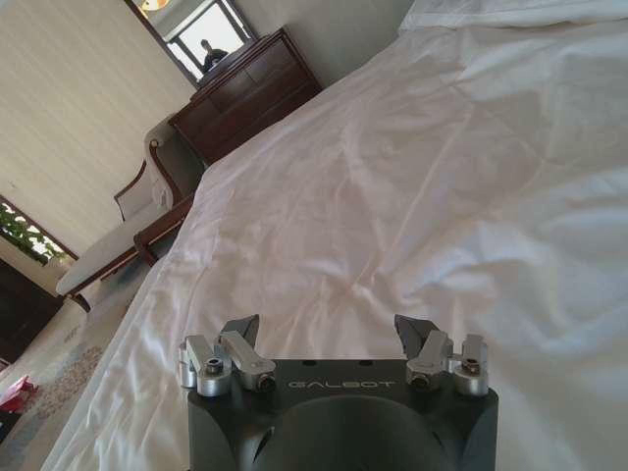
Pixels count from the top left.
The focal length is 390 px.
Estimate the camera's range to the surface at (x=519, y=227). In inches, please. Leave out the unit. 15.9
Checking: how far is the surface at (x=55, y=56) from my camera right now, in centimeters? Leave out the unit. 324.5
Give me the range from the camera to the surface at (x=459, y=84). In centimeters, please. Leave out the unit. 77.1
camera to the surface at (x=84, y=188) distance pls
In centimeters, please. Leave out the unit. 387.8
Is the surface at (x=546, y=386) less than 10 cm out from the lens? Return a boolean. False
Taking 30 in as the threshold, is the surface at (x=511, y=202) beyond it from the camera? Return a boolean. False
